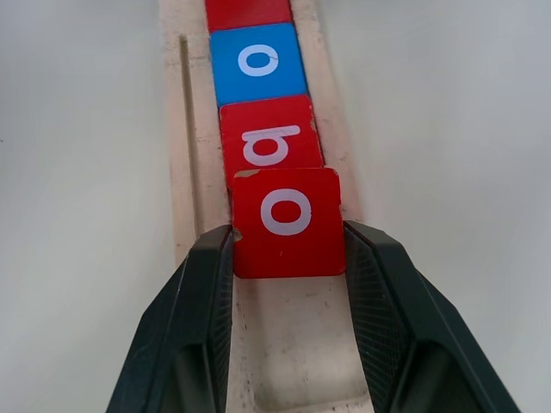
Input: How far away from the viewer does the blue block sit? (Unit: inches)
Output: 4.7
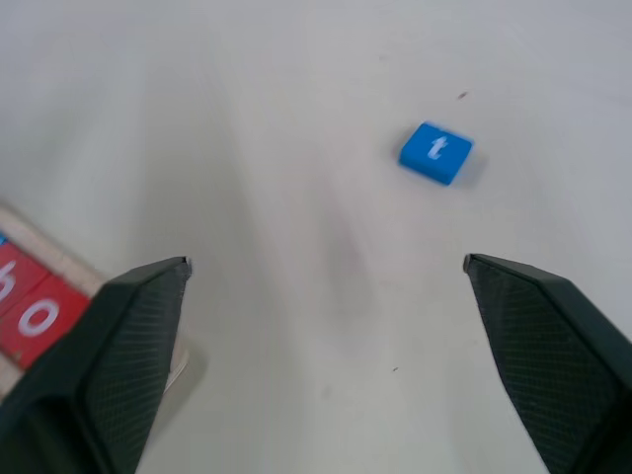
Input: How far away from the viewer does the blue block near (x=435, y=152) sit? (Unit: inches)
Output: 8.0
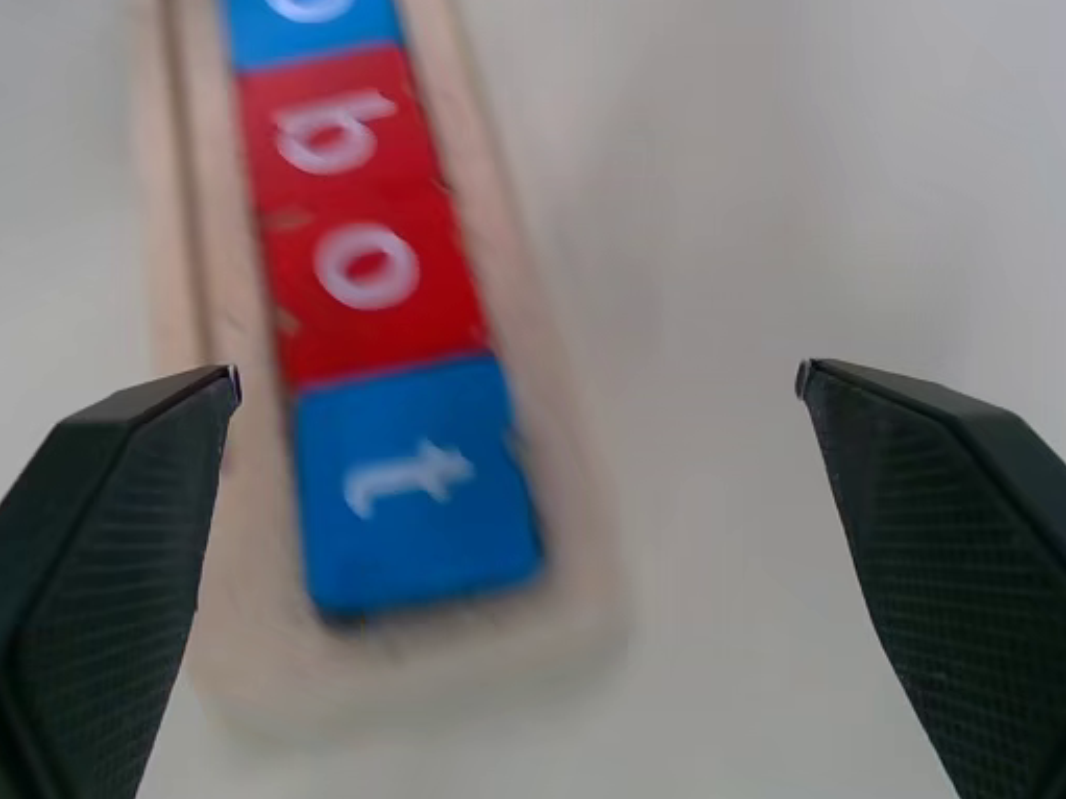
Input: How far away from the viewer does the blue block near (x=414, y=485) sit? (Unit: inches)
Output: 4.5
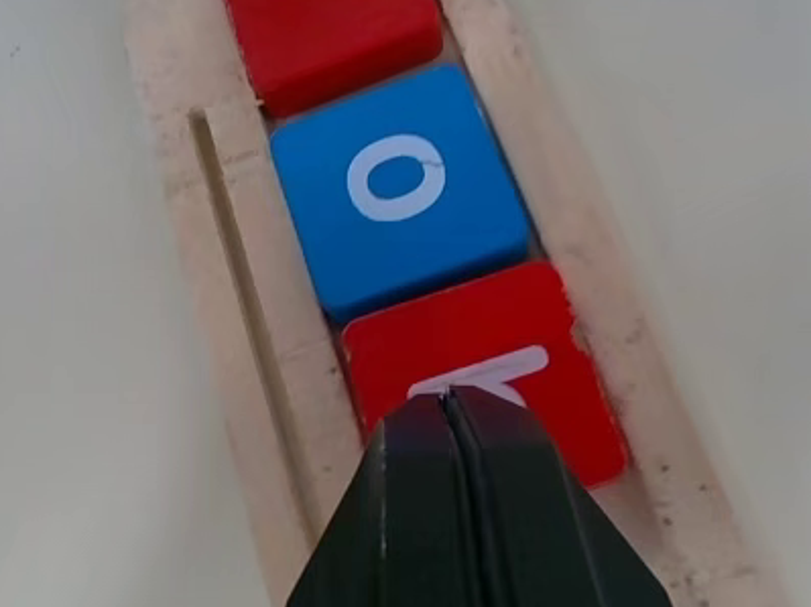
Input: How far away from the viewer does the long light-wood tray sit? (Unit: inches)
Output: 4.6
